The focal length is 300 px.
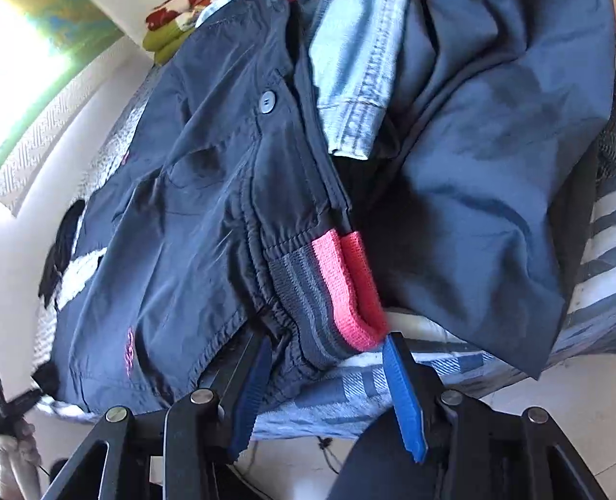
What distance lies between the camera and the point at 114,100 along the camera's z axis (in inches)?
46.96

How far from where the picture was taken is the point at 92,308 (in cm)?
25.1

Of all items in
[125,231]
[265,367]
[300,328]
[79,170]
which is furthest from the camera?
[79,170]

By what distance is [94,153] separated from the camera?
3.411ft

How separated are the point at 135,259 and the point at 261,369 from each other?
210 mm

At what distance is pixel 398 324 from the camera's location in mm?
122

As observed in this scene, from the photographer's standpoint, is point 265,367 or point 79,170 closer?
point 265,367

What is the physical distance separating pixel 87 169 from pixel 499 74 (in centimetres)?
135.3

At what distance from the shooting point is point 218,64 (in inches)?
11.05

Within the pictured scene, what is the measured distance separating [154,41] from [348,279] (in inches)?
66.25

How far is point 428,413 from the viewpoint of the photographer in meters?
0.064

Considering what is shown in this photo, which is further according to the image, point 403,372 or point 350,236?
point 350,236

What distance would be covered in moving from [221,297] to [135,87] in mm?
1890

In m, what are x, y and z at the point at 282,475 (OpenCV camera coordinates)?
(-0.080, 0.615, 0.643)

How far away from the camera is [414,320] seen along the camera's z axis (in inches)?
4.73

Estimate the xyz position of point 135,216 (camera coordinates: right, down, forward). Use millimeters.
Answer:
(-162, -33, 246)

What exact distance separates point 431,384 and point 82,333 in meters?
0.344

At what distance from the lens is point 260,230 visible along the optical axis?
12.8 cm

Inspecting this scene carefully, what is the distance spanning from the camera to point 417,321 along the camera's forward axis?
0.120m

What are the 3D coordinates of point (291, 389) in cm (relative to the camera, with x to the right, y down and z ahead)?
(-0.9, 6.6, 13.0)

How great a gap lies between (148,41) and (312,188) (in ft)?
5.460

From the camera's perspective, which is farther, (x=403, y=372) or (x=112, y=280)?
(x=112, y=280)

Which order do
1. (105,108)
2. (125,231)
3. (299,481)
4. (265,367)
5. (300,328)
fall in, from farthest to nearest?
(105,108), (299,481), (125,231), (300,328), (265,367)
